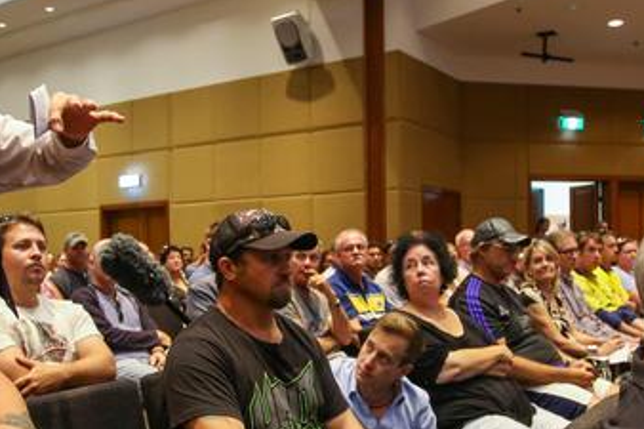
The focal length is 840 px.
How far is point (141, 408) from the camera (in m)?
1.529
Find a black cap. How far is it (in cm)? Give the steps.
Pixel: (256, 235)
Opposite edges: (212, 237), (313, 233)
Size in pixels = √((313 - 212)² + (237 - 233)²) = 101 px
Real size ≈ 20.6 cm
Distance from the camera = focal length · real size / size in pixels = 840 · 20.6 / 101 = 171.3 cm
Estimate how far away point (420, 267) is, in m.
2.442
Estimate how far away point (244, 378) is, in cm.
156.8
